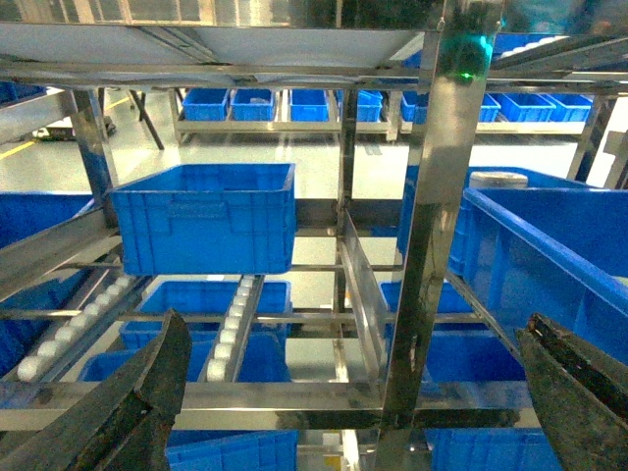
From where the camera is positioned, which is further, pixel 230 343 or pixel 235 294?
pixel 235 294

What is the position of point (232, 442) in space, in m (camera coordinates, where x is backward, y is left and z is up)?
(-0.678, 0.158, -0.342)

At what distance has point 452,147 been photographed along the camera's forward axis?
0.959 feet

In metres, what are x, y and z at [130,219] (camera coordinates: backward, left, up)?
(-0.699, 0.344, 0.046)

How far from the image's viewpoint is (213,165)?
1076 millimetres

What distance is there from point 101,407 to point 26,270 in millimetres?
903

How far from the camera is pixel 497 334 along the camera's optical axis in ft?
1.896

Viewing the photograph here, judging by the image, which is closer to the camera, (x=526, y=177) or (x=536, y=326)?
(x=536, y=326)

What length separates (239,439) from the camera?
0.683m

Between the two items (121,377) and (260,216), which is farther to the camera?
(260,216)

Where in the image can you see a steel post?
(432,246)

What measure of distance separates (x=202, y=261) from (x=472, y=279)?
1.590ft

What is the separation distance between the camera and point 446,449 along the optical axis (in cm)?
74.7

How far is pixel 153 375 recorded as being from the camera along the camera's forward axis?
83 millimetres

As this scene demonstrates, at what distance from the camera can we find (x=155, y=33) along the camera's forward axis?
309 millimetres

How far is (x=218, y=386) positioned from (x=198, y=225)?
13.07 inches

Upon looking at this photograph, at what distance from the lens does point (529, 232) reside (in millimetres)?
477
